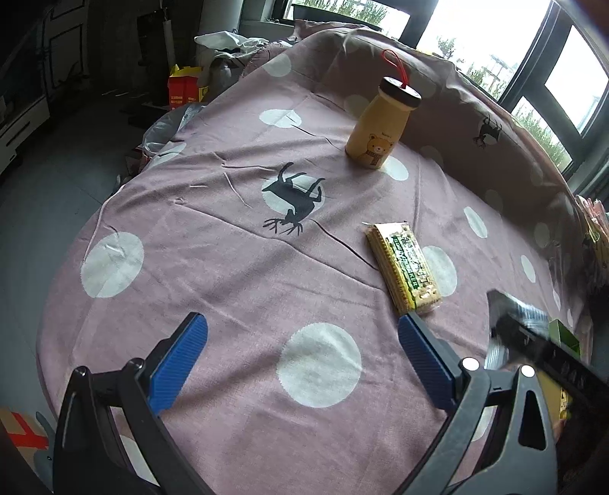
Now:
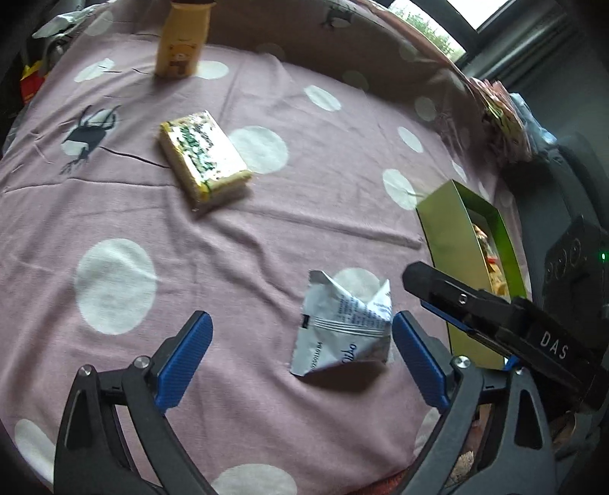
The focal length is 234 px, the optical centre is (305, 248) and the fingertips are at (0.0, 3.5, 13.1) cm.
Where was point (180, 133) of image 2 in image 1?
[393, 244]
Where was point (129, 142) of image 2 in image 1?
[340, 227]
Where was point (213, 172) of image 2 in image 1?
[418, 291]
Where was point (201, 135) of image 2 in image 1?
[407, 250]
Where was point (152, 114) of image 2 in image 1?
[358, 204]
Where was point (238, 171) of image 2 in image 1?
[432, 294]
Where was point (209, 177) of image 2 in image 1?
[415, 295]
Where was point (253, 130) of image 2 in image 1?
[435, 250]
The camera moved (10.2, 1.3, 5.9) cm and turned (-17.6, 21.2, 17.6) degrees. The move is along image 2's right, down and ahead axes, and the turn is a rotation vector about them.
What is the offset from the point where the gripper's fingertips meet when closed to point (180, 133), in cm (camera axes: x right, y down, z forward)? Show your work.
Same point in image 1: (393, 244)
Lens distortion: too large to triangulate
Depth ≈ 17.4 cm
Right of the camera ≈ -11.5 cm
Down from the camera ≈ -10.6 cm
From the fingertips = (right, down, depth) − fingertips = (-11.5, -10.6, 17.4) − (0.0, 3.5, 13.1) = (-11.5, -14.1, 4.3) cm
Between the fingers? no
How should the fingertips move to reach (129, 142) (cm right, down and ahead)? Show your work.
Same point in image 1: (340, 227)
Lens distortion: too large to triangulate
Depth ≈ 16.1 cm
Right of the camera ≈ -17.1 cm
Down from the camera ≈ -10.4 cm
From the fingertips = (right, down, depth) − fingertips = (-17.1, -10.4, 16.1) − (0.0, 3.5, 13.1) = (-17.1, -13.9, 3.0) cm
Between the fingers? no
